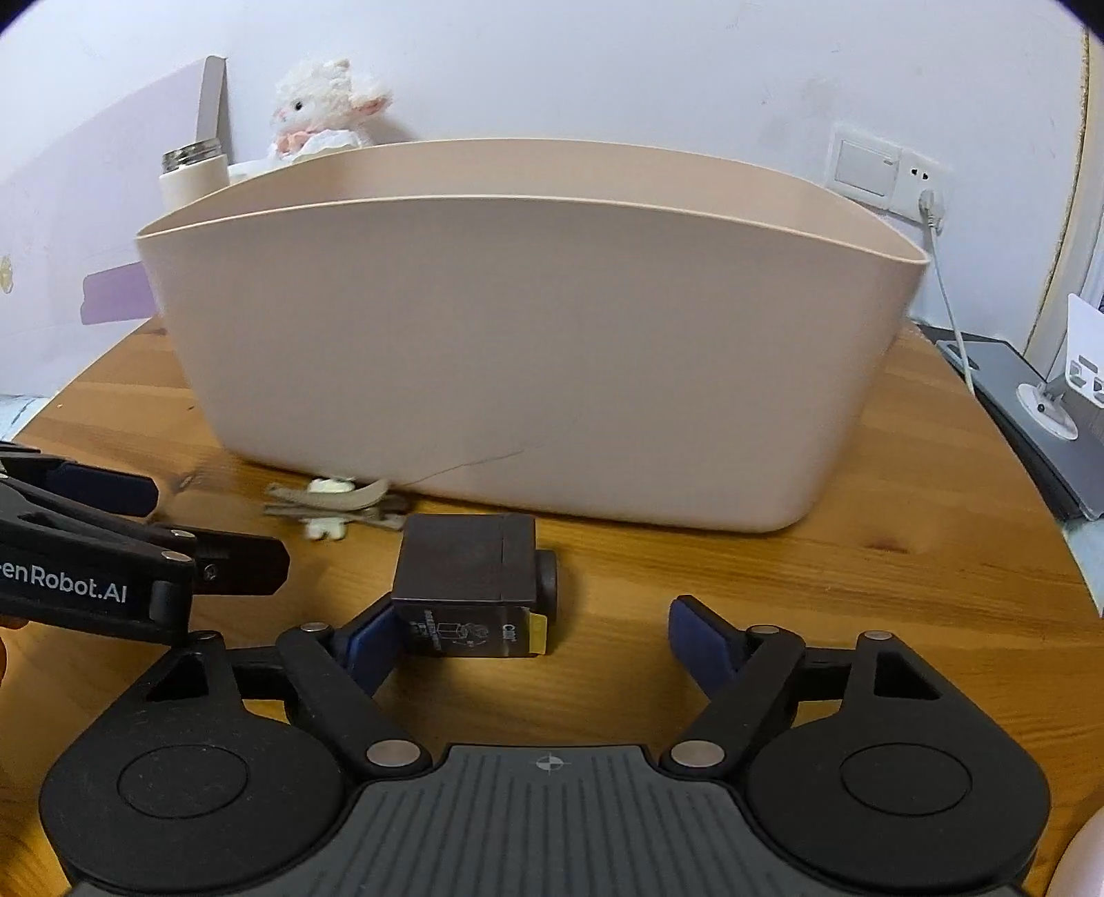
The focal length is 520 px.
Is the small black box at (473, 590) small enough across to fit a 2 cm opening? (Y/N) N
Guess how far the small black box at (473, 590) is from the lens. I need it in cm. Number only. 12.1
